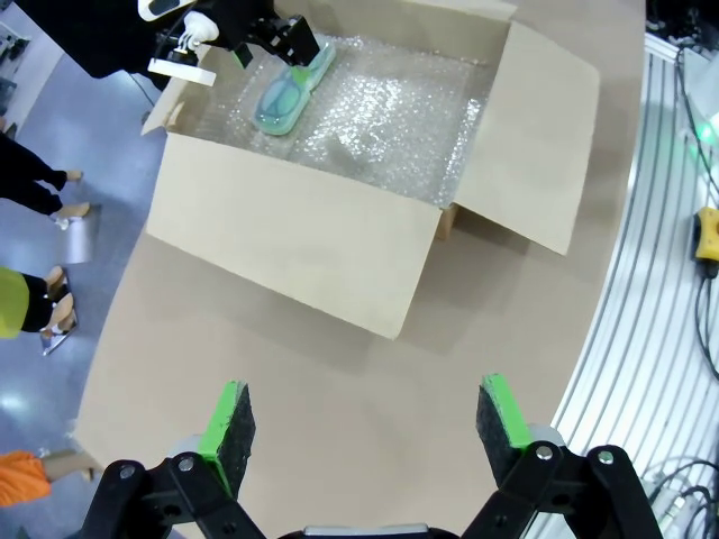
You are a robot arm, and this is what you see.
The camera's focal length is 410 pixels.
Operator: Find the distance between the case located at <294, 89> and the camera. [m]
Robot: Maybe 0.490 metres.
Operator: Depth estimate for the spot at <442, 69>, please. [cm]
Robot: The spot at <442, 69> sits about 47.9 centimetres away.
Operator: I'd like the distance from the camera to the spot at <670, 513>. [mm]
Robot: It's about 419 millimetres away.
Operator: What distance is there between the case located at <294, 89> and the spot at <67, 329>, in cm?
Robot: It's about 180.2 centimetres.
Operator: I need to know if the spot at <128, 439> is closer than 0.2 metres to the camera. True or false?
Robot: false
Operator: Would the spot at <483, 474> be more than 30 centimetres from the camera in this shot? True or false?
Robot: true
